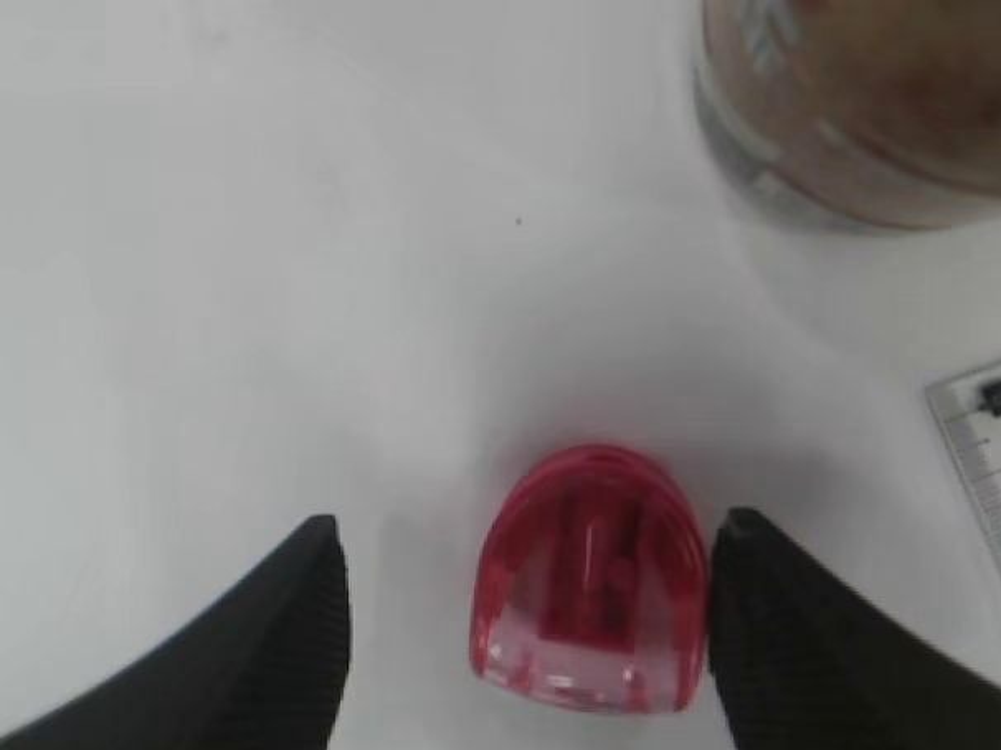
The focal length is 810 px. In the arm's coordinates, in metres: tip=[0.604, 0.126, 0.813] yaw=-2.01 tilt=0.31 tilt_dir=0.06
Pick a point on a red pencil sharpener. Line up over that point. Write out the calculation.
Red pencil sharpener: pixel (592, 577)
Where the gripper would land: (528, 525)
Offset right in the image: about 0.010 m
Offset up in the image: about -0.007 m
Image right, in the arm's axes = (cos(yaw), sin(yaw)) = (cos(-2.01), sin(-2.01)) = (-0.425, -0.905)
Image up, in the arm's axes = (-sin(yaw), cos(yaw)) = (0.905, -0.425)
Move = offset right * image right + offset up * image up = 0.010 * (-0.425, -0.905) + (-0.007) * (0.905, -0.425) = (-0.011, -0.006) m
Goal = tip + move = (0.604, 0.126) + (-0.011, -0.006) = (0.593, 0.120) m
Length of the move = sqrt((-0.011)^2 + (-0.006)^2) = 0.013 m
Lined up before the move (within 0.02 m)? 0.013 < 0.02, so yes
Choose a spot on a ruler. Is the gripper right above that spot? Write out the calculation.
Ruler: pixel (996, 412)
Where the gripper would land: (528, 525)
Offset right in the image: about 0.073 m
Offset up in the image: about 0.016 m
Image right, in the arm's axes = (cos(yaw), sin(yaw)) = (cos(-2.01), sin(-2.01)) = (-0.425, -0.905)
Image up, in the arm's axes = (-sin(yaw), cos(yaw)) = (0.905, -0.425)
Move = offset right * image right + offset up * image up = 0.073 * (-0.425, -0.905) + 0.016 * (0.905, -0.425) = (-0.017, -0.073) m
Goal = tip + move = (0.604, 0.126) + (-0.017, -0.073) = (0.587, 0.053) m
Length of the move = sqrt((-0.017)^2 + (-0.073)^2) = 0.075 m
Lined up (within 0.02 m)? 0.075 >= 0.02, so no
